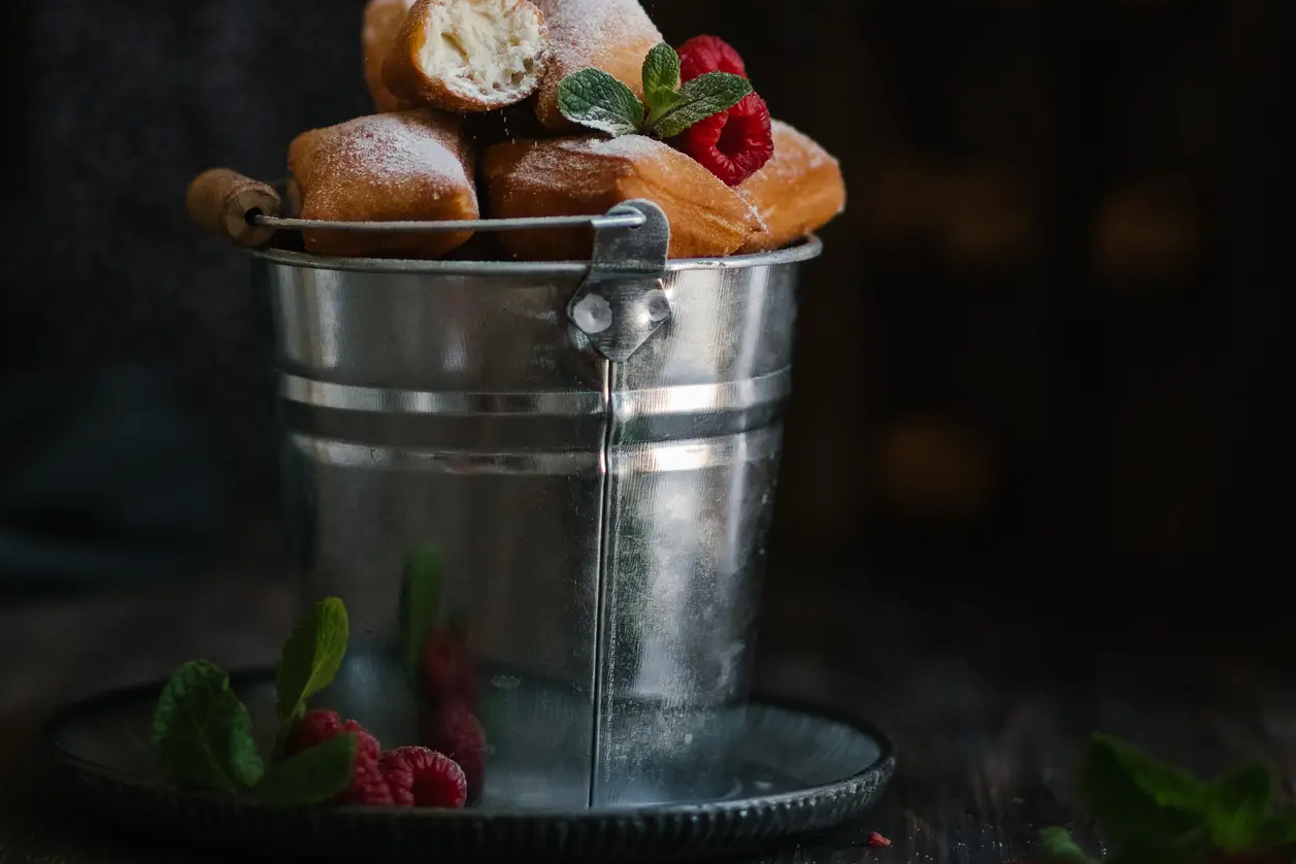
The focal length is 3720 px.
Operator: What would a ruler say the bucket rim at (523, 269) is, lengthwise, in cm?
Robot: 13 centimeters
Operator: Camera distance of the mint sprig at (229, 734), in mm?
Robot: 818 millimeters
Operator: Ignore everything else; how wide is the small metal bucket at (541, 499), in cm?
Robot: 13 centimeters
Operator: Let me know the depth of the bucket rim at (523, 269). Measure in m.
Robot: 0.82 meters
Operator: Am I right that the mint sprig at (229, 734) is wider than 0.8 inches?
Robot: yes
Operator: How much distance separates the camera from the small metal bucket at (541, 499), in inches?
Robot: 33 inches
